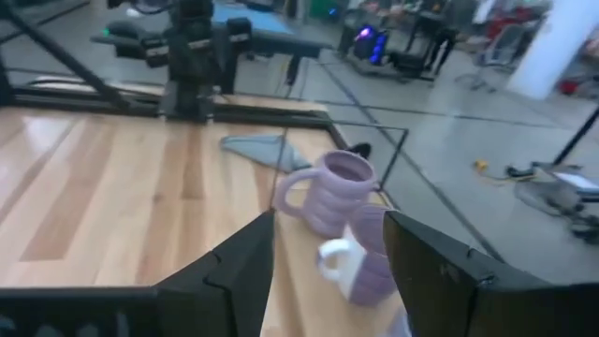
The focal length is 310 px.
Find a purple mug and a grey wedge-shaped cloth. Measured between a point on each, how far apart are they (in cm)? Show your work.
Purple mug: at (333, 204), depth ≈ 40.1 cm
Grey wedge-shaped cloth: at (258, 148), depth ≈ 65.3 cm
Difference in the image plane ≈ 16.2 cm
Depth difference = 65.3 - 40.1 = 25.2 cm
Distance = √(difference in the image plane² + depth difference²) = √(16.2² + 25.2²) = 30.0 cm
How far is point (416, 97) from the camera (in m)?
4.212
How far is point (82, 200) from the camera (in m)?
0.465
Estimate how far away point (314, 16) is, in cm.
541.5
